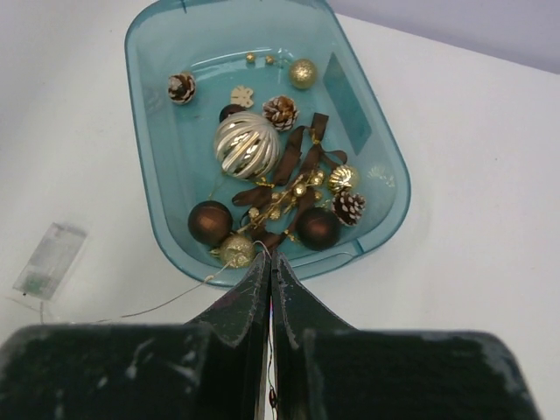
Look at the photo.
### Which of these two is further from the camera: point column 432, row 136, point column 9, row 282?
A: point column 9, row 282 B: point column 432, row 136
B: point column 432, row 136

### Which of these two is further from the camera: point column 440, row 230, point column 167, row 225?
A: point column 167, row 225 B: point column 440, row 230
B: point column 440, row 230

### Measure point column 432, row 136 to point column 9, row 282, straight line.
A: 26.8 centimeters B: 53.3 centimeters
B: 53.3 centimeters

